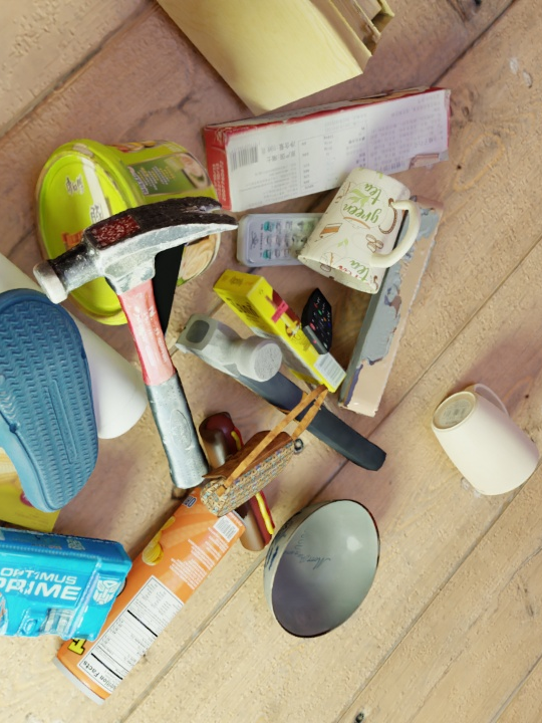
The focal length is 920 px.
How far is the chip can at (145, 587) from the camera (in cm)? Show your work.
Edges: (230, 512), (81, 690)
Physical size across the view ~ 21.8 cm
Apparent size = sqrt((230 - 81)**2 + (690 - 512)**2) = 232 px
Distance = focal length * physical size / apparent size = 920 * 21.8 / 232 = 86.4 cm
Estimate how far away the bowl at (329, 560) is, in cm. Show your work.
Edges: (321, 502), (321, 635)
Physical size across the view ~ 13.9 cm
Apparent size = 635 - 502 = 133 px
Distance = focal length * physical size / apparent size = 920 * 13.9 / 133 = 96.2 cm
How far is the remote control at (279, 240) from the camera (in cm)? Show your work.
Edges: (239, 221), (318, 221)
Physical size across the view ~ 7.7 cm
Apparent size = 318 - 239 = 79 px
Distance = focal length * physical size / apparent size = 920 * 7.7 / 79 = 89.7 cm
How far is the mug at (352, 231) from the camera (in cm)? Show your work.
Edges: (398, 180), (335, 281)
Physical size across the view ~ 10.9 cm
Apparent size = sqrt((398 - 335)**2 + (281 - 180)**2) = 119 px
Distance = focal length * physical size / apparent size = 920 * 10.9 / 119 = 84.3 cm
